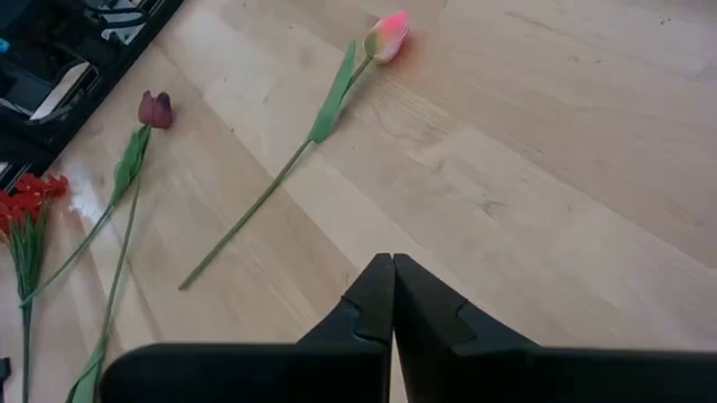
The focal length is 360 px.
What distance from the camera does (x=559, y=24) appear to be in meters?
0.275

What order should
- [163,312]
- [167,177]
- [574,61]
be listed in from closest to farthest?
[574,61]
[163,312]
[167,177]

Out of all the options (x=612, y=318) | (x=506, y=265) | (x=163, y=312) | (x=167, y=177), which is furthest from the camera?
(x=167, y=177)

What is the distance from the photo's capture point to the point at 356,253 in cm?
28.6

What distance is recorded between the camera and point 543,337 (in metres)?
0.214

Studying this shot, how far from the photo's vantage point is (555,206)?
9.23 inches

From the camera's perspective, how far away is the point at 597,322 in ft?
0.671

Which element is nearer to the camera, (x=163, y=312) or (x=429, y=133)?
(x=429, y=133)

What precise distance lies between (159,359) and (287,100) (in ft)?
1.224

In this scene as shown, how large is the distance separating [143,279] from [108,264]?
7.6cm

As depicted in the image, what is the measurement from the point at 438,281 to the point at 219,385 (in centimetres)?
5.8

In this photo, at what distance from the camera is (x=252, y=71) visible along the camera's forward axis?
1.392 feet

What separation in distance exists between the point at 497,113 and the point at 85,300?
487mm

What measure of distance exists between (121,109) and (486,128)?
531 mm

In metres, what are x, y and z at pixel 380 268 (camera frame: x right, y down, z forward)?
(0.005, 0.016, 0.093)

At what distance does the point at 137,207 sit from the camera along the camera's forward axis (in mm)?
437

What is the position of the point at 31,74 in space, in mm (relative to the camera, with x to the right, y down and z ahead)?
(-1948, -770, 2131)

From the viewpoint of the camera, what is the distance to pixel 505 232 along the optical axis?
0.243 metres

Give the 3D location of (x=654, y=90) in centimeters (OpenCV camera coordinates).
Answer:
(19.0, -7.3, 23.1)

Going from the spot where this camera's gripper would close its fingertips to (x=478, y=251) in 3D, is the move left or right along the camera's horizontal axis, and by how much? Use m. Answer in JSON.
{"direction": "right", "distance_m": 0.071}

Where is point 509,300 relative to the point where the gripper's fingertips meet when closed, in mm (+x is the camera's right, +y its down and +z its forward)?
(84, 43, 119)

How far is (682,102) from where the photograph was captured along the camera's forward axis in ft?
0.727

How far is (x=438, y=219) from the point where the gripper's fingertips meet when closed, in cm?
16.4

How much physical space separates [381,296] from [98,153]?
0.600m

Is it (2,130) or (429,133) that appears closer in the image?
(429,133)

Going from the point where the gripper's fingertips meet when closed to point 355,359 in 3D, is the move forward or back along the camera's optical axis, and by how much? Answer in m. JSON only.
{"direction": "back", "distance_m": 0.075}

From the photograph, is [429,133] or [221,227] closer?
[429,133]
